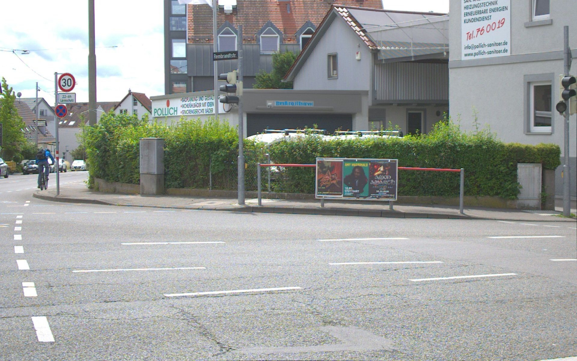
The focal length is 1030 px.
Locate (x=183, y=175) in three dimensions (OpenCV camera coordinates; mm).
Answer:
(-2829, -32, 28327)

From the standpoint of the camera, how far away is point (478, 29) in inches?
1275

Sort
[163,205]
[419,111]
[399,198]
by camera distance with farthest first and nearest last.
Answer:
[419,111], [163,205], [399,198]

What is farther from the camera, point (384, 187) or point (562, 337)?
point (384, 187)

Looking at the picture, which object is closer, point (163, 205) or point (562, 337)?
point (562, 337)

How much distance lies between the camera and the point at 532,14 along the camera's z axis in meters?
30.3

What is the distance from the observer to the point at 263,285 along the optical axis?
1055 cm

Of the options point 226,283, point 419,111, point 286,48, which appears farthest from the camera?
point 286,48

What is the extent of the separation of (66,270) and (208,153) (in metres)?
16.2

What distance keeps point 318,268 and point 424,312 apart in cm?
285

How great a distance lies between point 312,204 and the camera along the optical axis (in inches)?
932

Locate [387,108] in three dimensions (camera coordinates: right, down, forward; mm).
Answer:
(3750, -2542, 38427)

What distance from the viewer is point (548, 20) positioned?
29854 mm

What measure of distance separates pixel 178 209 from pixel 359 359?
56.1 ft

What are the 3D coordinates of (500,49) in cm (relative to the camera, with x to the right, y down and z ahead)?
(654, -388, 3154)

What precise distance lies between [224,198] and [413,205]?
5.03 meters

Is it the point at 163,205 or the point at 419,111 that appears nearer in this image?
the point at 163,205

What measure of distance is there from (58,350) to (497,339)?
11.4ft

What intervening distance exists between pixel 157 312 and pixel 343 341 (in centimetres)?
170

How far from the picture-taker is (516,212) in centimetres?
2341

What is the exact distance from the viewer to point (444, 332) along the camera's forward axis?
8529 mm

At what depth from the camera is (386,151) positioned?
80.9 ft

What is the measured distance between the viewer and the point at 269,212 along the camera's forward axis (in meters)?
23.0
